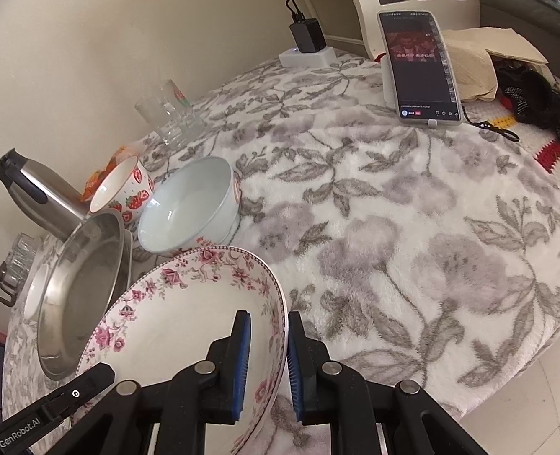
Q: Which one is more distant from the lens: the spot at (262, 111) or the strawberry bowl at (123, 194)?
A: The spot at (262, 111).
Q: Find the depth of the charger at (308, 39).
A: About 374 mm.
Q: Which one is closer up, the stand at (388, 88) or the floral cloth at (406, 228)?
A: The floral cloth.
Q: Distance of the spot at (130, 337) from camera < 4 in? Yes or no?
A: No.
